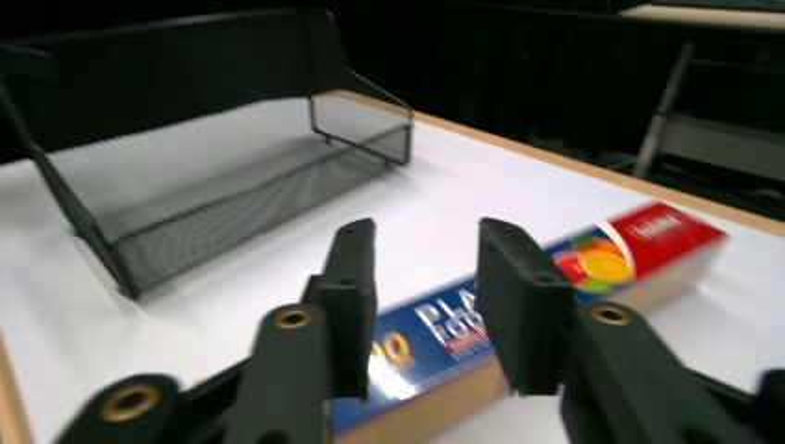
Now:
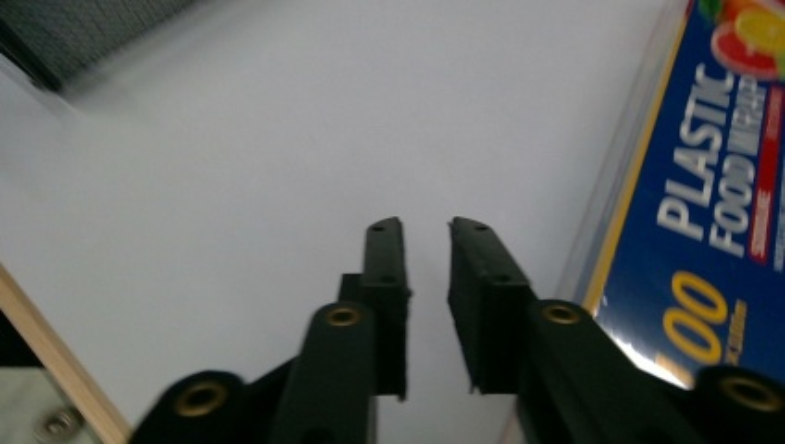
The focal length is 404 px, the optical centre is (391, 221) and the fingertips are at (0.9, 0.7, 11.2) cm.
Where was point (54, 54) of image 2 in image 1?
[145, 272]
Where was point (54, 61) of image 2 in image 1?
[142, 277]
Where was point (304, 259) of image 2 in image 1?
out of view
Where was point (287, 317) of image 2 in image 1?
out of view
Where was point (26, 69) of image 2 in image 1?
[119, 279]
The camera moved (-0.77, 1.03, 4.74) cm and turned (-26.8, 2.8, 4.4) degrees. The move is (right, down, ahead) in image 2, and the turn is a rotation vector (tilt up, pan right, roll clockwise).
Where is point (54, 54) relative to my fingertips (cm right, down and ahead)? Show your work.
Same point in image 1: (145, 272)
Lens distortion: small
Corrected for the turn = (145, 272) rotated by (26.8, -2.8, -4.4) degrees = (103, 98)
Shift in x = 103 − 54 = 49 px
Pixels from centre = 103 − 391 = -288 px
Depth = (focal length × move right − pixels from centre × move ahead) ÷ shift = (404 × (-0.77) − (-288) × 4.74) ÷ 49 = (-311.08 − (-1365.12)) ÷ 49 = 1054.04 ÷ 49 = 21.5 cm
Right of the camera ≈ -18.1 cm
Down from the camera ≈ -9.0 cm
From the fingertips = (right, down, depth) − fingertips = (-18.1, -9.0, 21.5) − (0.9, 0.7, 11.2) = (-19.0, -9.7, 10.3) cm
Between the fingers? no
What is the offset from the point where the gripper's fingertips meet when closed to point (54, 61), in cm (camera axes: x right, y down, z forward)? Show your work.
Same point in image 1: (142, 277)
Lens distortion: small
Corrected for the turn = (142, 277) rotated by (26.8, -2.8, -4.4) degrees = (102, 103)
Shift in x = 102 − 54 = 48 px
Pixels from centre = 102 − 391 = -289 px
Depth = (focal length × move right − pixels from centre × move ahead) ÷ shift = (404 × (-0.77) − (-289) × 4.74) ÷ 48 = (-311.08 − (-1369.86)) ÷ 48 = 1058.78 ÷ 48 = 22.1 cm
Right of the camera ≈ -18.6 cm
Down from the camera ≈ -8.8 cm
From the fingertips = (right, down, depth) − fingertips = (-18.6, -8.8, 22.1) − (0.9, 0.7, 11.2) = (-19.5, -9.5, 10.9) cm
Between the fingers? no
